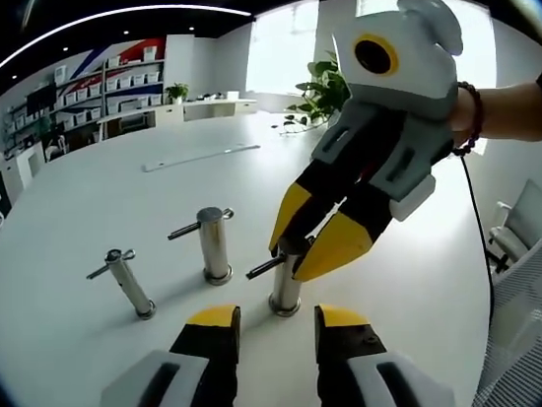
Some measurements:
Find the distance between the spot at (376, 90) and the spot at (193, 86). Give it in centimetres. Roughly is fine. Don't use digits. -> five hundred sixty-five centimetres
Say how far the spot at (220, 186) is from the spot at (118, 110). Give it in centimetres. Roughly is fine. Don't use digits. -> five hundred nine centimetres
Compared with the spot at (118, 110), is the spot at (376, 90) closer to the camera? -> yes
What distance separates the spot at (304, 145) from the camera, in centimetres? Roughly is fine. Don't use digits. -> fifty-nine centimetres
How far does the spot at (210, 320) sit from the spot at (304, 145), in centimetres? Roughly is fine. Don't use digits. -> fifty-seven centimetres
